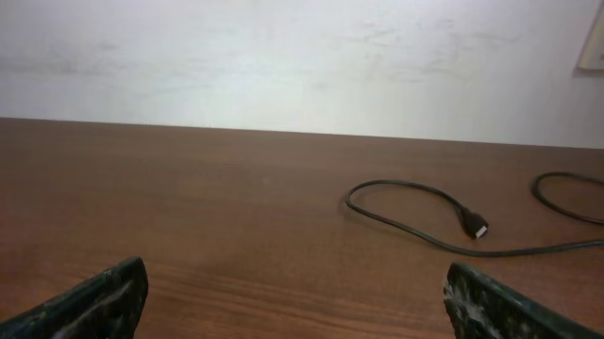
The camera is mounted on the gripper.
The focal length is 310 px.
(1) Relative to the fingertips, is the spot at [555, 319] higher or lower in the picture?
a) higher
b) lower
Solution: b
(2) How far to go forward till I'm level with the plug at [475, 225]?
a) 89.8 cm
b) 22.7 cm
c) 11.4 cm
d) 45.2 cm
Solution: b
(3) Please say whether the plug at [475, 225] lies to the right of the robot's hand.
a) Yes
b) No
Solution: a
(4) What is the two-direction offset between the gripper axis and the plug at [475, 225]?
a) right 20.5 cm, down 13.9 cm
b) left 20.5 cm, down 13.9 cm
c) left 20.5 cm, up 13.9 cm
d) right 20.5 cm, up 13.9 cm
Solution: a
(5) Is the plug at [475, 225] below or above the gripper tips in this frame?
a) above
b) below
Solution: a
